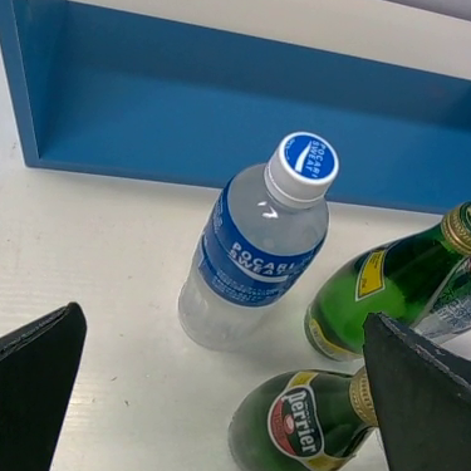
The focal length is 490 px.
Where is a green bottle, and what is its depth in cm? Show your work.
Location: (392, 279)
Endpoints: (383, 247), (424, 313)
Size in the image = sqrt((424 - 383)^2 + (313 - 247)^2) = 78 px
Real size ≈ 5.2 cm
Depth = focal length * real size / size in the image = 490 * 5.2 / 78 = 32.7 cm
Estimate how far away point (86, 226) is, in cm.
40.2
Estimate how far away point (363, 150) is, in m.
0.51
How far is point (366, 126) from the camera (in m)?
0.53
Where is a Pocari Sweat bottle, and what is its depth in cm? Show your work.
Location: (264, 234)
Endpoints: (213, 209), (304, 269)
Size in the image = sqrt((304 - 213)^2 + (269 - 209)^2) = 109 px
Real size ≈ 5.9 cm
Depth = focal length * real size / size in the image = 490 * 5.9 / 109 = 26.5 cm
